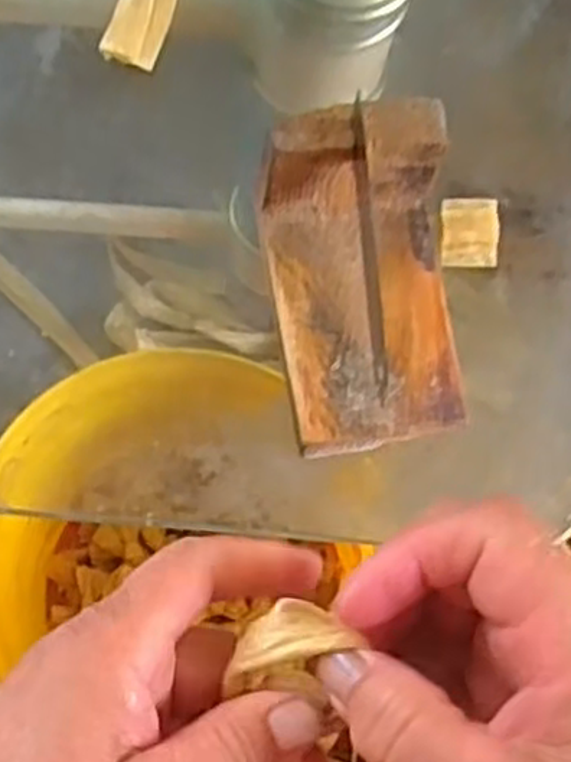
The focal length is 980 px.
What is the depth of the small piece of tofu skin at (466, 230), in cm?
38.1
